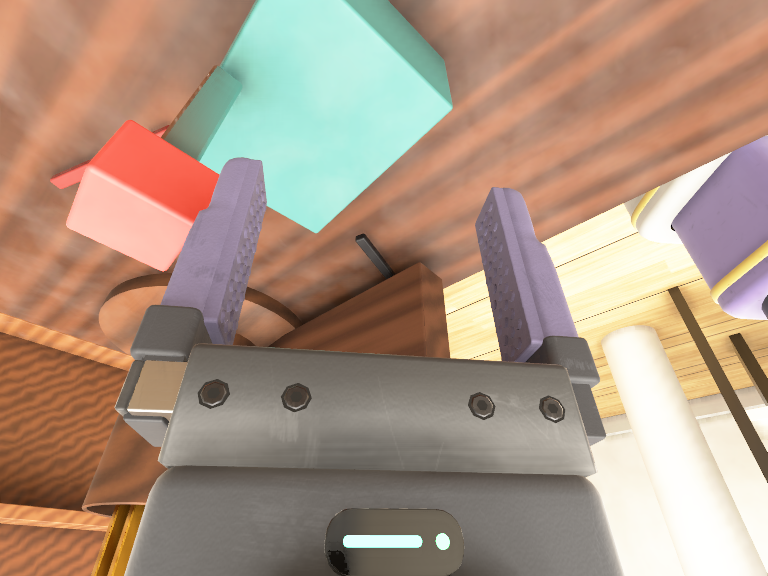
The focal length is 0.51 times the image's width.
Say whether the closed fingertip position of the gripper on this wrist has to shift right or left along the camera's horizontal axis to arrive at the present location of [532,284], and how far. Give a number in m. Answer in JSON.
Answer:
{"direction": "right", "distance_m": 0.039}

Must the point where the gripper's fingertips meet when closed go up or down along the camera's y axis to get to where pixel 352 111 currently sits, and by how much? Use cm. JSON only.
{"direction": "up", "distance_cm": 7.3}

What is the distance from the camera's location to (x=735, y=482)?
8.272ft

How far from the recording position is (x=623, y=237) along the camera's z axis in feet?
4.945

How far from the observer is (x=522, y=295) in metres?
0.100

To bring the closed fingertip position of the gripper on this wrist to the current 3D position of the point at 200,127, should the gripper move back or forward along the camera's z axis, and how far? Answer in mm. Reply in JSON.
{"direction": "forward", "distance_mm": 49}

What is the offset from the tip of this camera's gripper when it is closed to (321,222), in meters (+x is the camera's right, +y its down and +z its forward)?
(-0.045, -0.020, 0.177)

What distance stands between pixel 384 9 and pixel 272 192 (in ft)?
0.430

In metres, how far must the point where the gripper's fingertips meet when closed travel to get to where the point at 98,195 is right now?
0.091

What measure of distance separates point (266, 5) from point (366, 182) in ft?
0.370

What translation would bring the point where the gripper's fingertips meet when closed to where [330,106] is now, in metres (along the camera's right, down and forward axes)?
(-0.029, -0.074, 0.104)

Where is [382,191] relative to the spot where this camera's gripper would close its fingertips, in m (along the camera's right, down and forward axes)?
(0.001, -0.056, 0.229)

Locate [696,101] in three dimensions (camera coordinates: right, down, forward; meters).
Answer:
(0.225, -0.134, 0.290)

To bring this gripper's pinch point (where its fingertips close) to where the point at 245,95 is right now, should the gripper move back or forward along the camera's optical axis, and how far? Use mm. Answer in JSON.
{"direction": "forward", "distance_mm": 98}

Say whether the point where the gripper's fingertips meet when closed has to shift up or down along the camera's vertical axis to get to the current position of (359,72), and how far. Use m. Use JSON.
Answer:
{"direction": "up", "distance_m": 0.086}

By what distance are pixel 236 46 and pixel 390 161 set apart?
10.5cm

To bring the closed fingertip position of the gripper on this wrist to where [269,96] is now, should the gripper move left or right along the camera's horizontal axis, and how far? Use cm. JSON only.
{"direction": "left", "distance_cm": 6.2}

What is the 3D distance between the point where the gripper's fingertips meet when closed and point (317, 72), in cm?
12.8

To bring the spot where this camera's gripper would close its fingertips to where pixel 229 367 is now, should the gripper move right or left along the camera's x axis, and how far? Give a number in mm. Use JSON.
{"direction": "left", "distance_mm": 24}

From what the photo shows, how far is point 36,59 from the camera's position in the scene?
0.877ft
